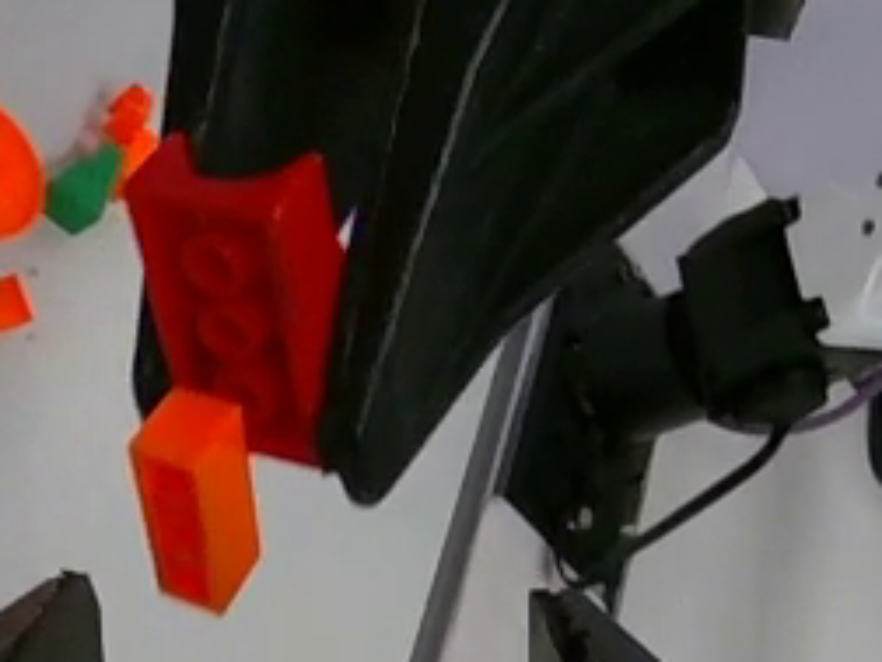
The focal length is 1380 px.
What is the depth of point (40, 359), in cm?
44.2
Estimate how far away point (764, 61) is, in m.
0.837
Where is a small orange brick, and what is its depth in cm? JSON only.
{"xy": [194, 499], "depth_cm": 13.2}
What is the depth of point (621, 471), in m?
0.663
